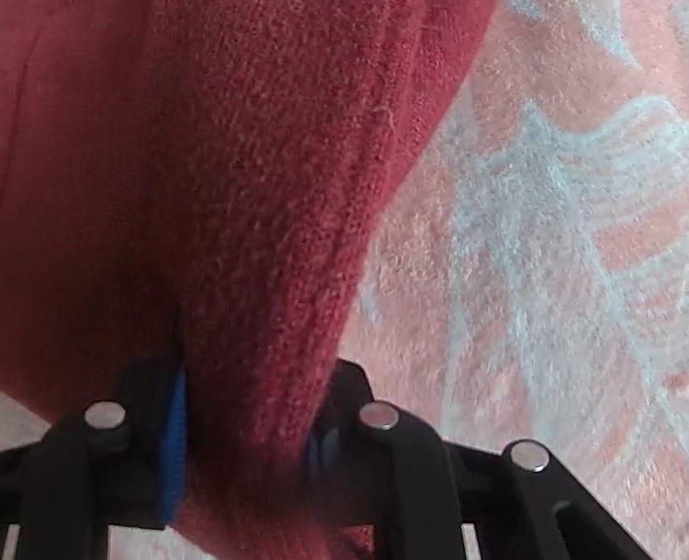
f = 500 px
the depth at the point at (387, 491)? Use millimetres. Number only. 71
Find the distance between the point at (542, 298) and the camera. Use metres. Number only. 0.16
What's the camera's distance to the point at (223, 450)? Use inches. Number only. 4
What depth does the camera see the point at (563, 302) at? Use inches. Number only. 6
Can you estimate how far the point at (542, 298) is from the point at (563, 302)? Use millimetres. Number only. 8
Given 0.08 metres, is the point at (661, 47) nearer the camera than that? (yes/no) No
